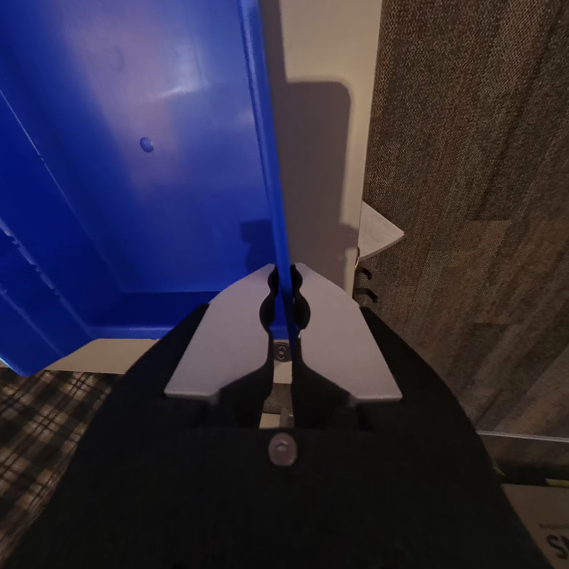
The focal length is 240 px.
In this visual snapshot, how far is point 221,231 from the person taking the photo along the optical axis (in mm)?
198

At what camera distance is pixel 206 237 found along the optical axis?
0.666 ft

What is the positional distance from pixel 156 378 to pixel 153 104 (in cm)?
17.5

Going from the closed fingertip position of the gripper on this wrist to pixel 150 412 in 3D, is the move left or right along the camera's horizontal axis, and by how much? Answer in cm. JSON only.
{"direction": "left", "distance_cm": 3.3}

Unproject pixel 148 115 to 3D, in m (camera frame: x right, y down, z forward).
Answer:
(-0.090, -0.112, 0.159)

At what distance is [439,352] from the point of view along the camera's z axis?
49.39 inches

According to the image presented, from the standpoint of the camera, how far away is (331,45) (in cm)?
13.3

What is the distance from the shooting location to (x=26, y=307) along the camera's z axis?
0.573 feet

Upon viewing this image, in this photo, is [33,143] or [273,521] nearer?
[273,521]

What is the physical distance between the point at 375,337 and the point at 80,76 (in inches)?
9.05

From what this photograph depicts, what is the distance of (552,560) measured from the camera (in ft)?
4.32

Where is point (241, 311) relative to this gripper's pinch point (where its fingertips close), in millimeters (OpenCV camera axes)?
(-16, 20, -52)

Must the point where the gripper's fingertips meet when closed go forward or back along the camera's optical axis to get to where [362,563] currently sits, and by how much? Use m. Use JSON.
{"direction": "back", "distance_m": 0.107}

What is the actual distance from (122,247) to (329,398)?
23.1 cm

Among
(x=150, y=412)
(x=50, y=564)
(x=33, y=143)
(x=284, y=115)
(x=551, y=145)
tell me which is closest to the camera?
(x=50, y=564)

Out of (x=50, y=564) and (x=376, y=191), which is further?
(x=376, y=191)

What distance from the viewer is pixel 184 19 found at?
0.428 ft

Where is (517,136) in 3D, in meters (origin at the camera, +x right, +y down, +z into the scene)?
(0.704, -0.446, 0.721)

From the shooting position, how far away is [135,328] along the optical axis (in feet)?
0.68

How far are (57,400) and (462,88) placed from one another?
47.69 inches

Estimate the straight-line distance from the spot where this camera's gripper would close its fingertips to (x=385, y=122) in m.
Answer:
0.83

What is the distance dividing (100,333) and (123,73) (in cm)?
19.9

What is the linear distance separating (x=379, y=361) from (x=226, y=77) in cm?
17.4

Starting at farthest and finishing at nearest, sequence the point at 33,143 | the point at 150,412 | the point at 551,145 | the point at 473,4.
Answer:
the point at 551,145 > the point at 473,4 > the point at 33,143 > the point at 150,412

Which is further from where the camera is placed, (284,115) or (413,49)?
(413,49)

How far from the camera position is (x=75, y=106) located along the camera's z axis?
0.528ft

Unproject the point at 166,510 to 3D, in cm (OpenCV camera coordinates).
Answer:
(-2.0, 3.9, 4.1)
